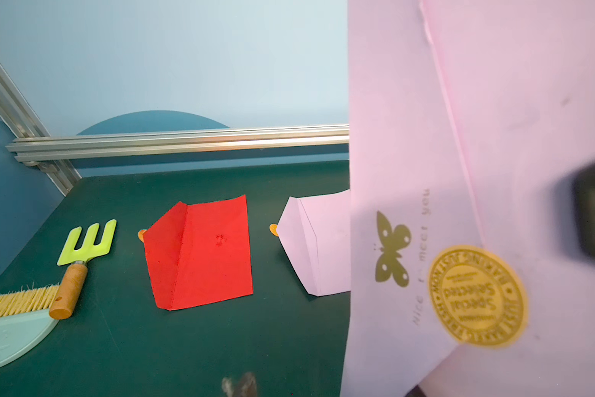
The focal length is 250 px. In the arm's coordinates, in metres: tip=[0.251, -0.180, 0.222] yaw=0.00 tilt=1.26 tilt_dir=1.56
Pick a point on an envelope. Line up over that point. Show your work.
Envelope: pixel (313, 227)
Spot straight below the gripper: below the image
Gap right in the image ≈ -0.012 m
Gap up in the image ≈ 0.284 m
Image right, in the arm's axes = (cos(yaw), sin(yaw)) = (cos(0.00), sin(0.00)) = (1.000, 0.000)
Image up, in the arm's axes = (-sin(yaw), cos(yaw)) = (0.000, 1.000)
Move = gap right × image right + gap up × image up = -0.012 × (1.000, 0.000) + 0.284 × (0.000, 1.000) = (-0.012, 0.284) m
Goal = tip + move = (0.251, -0.180) + (-0.012, 0.284) = (0.239, 0.104) m
Distance to move = √((-0.012)² + 0.284²) = 0.284 m
Already lined up (within 0.02 m)? 0.284 ≥ 0.02, so no
